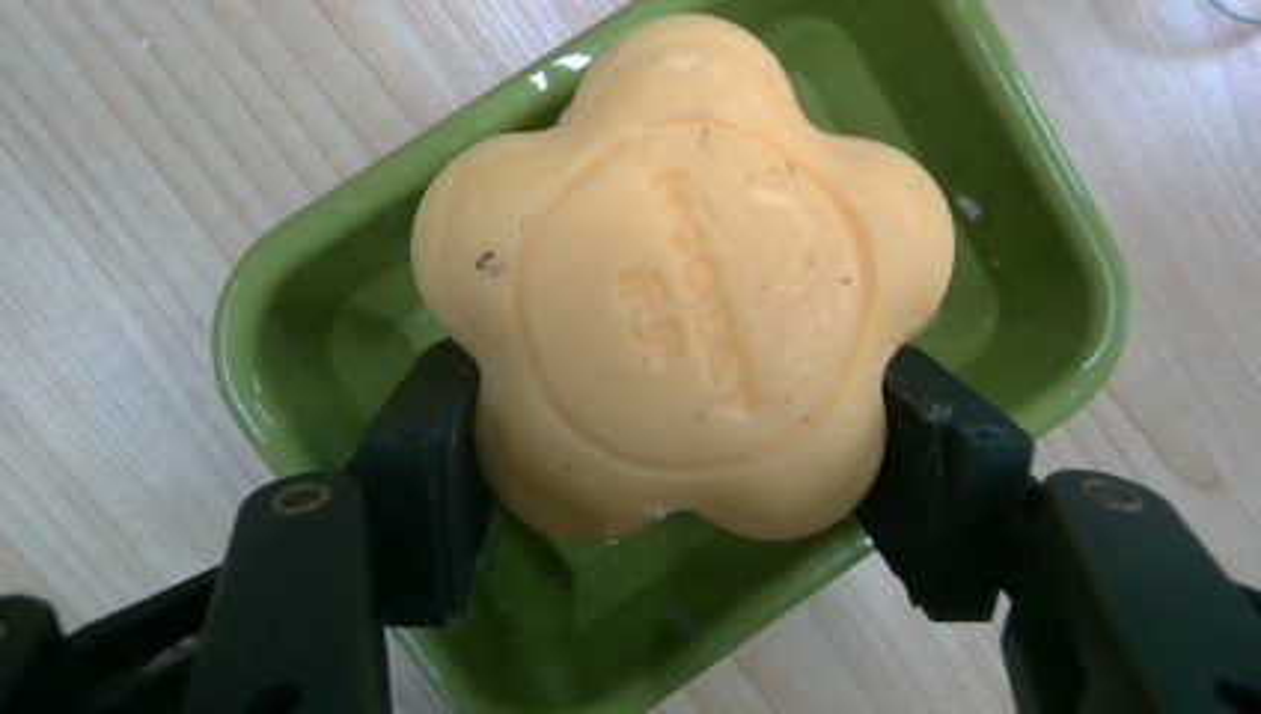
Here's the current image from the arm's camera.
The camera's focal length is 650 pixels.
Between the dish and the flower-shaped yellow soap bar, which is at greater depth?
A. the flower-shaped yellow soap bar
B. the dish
B.
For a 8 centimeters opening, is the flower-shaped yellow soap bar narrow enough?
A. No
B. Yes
B.
